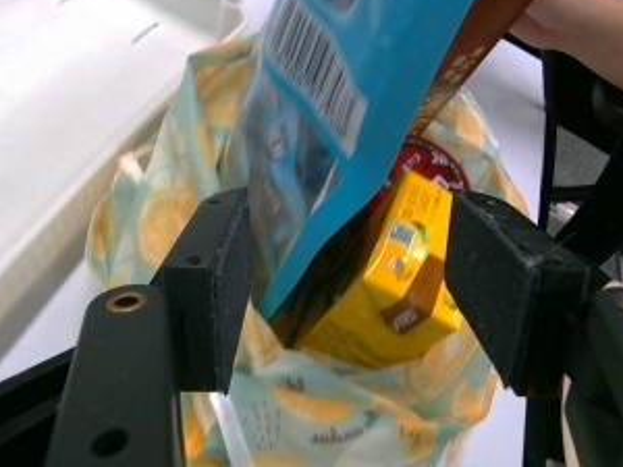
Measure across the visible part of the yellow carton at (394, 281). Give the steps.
Actual size ≈ 4.2 cm
Edge pixels: (358, 260), (459, 320)
Apparent size = √((459 - 358)² + (320 - 260)²) = 117 px
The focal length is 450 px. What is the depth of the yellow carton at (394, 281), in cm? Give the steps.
Depth = focal length × actual size / apparent size = 450 × 4.2 / 117 = 16.2 cm
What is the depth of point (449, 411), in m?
0.19
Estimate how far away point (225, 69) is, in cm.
21.0
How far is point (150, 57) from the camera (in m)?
0.34
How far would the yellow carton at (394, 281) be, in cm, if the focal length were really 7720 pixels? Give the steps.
Depth = focal length × actual size / apparent size = 7720 × 4.2 / 117 = 277.1 cm
